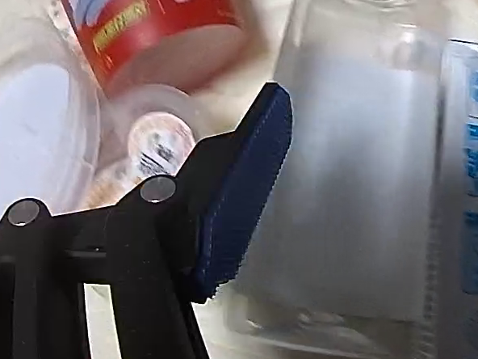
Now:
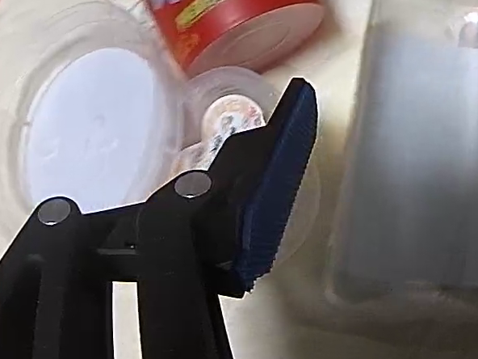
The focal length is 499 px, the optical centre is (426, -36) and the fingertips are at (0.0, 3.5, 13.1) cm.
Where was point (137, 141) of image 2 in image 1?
[63, 156]
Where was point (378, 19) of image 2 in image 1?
[302, 38]
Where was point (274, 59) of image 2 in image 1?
[201, 78]
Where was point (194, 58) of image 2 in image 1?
[111, 78]
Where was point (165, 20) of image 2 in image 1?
[85, 41]
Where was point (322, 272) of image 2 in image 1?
[237, 297]
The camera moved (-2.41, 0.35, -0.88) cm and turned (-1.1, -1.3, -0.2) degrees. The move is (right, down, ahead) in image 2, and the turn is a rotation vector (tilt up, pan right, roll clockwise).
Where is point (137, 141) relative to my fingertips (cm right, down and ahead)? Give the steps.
Match in image 1: (63, 156)
Lens distortion: too large to triangulate
Estimated depth: about 15.4 cm
Right of the camera: about -10.7 cm
Down from the camera: about 6.6 cm
Offset = (right, down, depth) - fingertips = (-10.7, 6.6, 15.4) - (0.0, 3.5, 13.1) = (-10.7, 3.1, 2.3) cm
Would closing now pinch that exact spot? no
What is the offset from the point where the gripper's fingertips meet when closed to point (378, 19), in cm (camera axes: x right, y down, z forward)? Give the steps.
Match in image 1: (302, 38)
Lens distortion: small
Corrected for the turn = (302, 38) rotated by (1.1, 1.3, 0.2) degrees = (314, 27)
Disparity in x = 314 - 378 = -64 px
Pixels from centre = 314 - 426 = -112 px
Depth = (focal length * move right - pixels from centre * move ahead) / disparity = (499 * (-2.41) - (-112) * (-0.88)) / (-64) = (-1202.59 - 98.56) / (-64) = -1301.15 / (-64) = 20.3 cm
Right of the camera = (x - centre x) * depth / focal length = (378 - 426) * 20.3 / 499 = -2.0 cm
Down from the camera = (y - centre y) * depth / focal length = (19 - (-36)) * 20.3 / 499 = 2.2 cm
Offset = (right, down, depth) - fingertips = (-2.0, 2.2, 20.3) - (0.0, 3.5, 13.1) = (-2.0, -1.3, 7.2) cm
Would closing now pinch that exact spot? no
